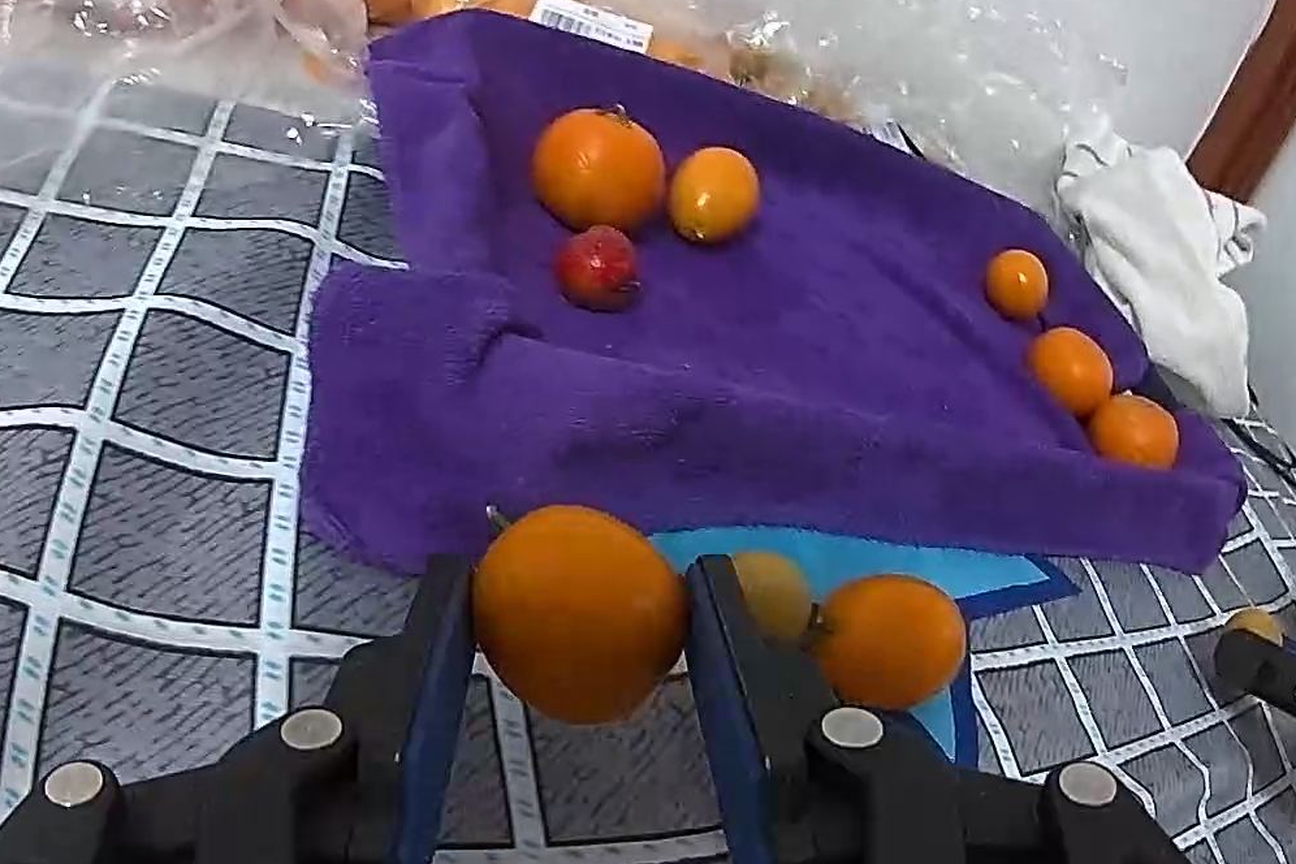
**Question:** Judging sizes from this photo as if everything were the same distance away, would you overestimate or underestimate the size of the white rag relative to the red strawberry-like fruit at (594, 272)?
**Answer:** underestimate

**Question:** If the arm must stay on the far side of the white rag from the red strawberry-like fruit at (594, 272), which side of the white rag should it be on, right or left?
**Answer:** right

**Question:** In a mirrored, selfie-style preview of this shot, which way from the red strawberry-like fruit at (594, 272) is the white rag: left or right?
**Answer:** left

